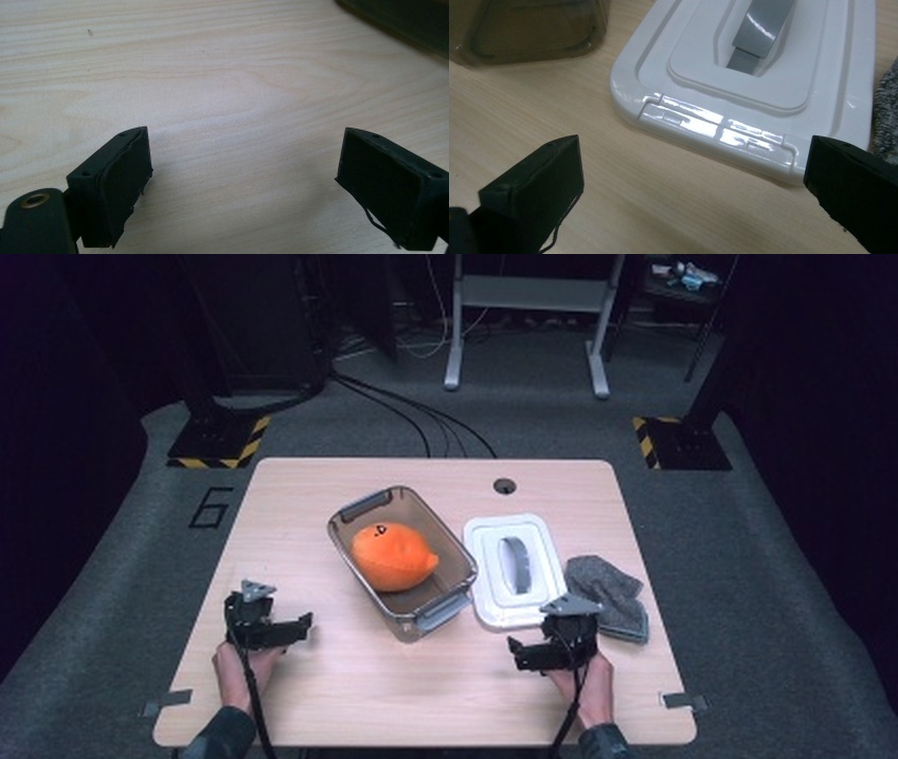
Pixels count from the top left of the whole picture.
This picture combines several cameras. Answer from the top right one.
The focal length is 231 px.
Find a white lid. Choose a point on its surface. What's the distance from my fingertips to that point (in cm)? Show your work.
Where the fingertips would meet: pixel (690, 144), depth ≈ 11.2 cm
White lid: pixel (767, 90), depth ≈ 14.9 cm
Forward = object depth − fingertip depth = 14.9 − 11.2 = 3.7 cm
Right of the fingertips ≈ 5.2 cm
Down from the fingertips ≈ -3.2 cm
Straight-line distance = √(forward² + right² + down²) = √(3.7² + 5.2² + (-3.2)²) = 7.1 cm
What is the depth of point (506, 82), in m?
0.17
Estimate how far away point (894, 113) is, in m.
0.13
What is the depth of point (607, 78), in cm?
17.4
